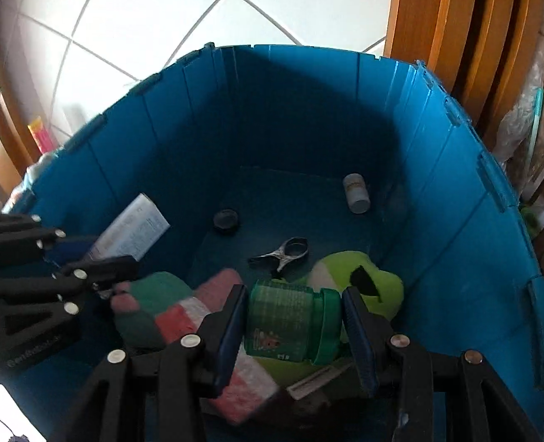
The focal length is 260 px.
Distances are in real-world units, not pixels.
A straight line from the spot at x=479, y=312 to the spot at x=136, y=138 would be 38.6 cm long.
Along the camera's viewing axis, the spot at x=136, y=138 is 28.0 cm out.
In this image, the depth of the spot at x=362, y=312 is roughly 9.2 cm.
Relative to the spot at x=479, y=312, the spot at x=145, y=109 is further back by 15.9 cm.
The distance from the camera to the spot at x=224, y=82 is 45.6 cm.
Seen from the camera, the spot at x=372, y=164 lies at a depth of 51.4 cm.
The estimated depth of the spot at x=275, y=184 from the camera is 56.5 cm.
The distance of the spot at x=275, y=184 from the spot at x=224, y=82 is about 24.8 cm.
